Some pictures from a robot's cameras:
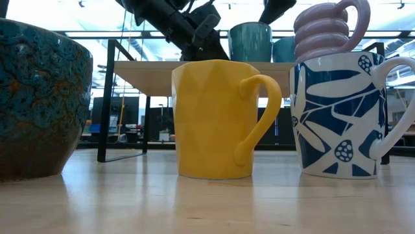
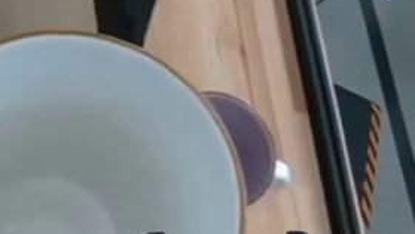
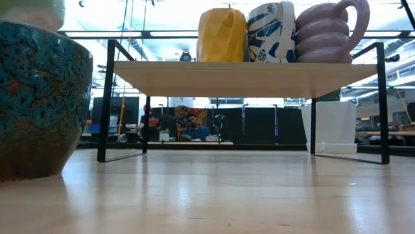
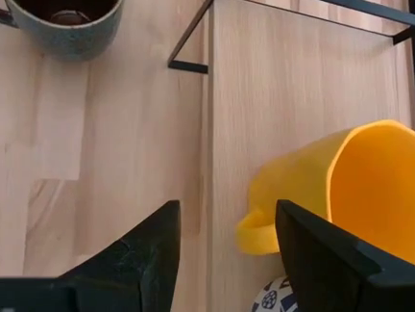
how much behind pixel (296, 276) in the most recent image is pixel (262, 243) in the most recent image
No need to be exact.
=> Around 68 millimetres
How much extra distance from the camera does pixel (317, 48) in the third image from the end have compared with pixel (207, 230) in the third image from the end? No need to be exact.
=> Around 396 millimetres
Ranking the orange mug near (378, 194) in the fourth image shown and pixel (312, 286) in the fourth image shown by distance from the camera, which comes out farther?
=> The orange mug near (378, 194) in the fourth image shown
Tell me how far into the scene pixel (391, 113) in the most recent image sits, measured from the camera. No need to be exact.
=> Around 306 millimetres
